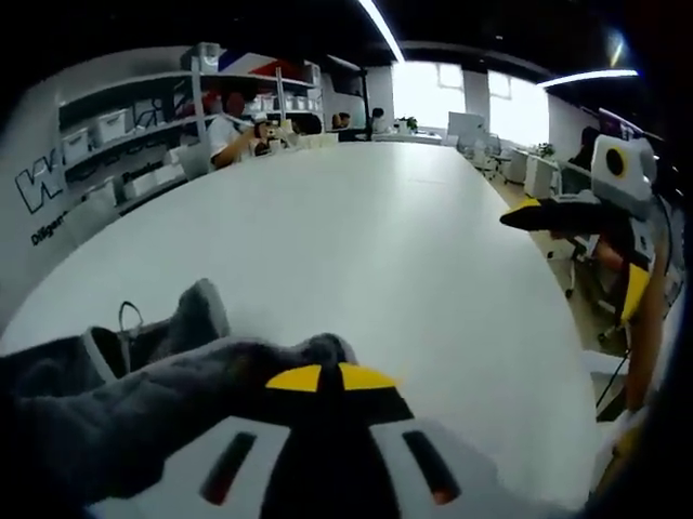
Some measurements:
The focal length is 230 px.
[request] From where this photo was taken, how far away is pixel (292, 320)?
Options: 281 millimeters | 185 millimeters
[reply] 185 millimeters
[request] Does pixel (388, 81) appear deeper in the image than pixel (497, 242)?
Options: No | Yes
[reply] Yes
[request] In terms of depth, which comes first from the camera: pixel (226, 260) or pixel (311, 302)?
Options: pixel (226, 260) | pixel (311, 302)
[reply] pixel (311, 302)
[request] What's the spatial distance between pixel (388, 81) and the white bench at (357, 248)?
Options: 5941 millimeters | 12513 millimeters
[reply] 5941 millimeters
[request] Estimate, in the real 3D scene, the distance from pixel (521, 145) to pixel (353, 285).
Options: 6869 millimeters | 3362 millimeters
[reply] 6869 millimeters
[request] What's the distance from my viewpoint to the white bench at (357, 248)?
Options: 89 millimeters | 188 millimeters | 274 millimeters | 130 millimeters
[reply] 274 millimeters
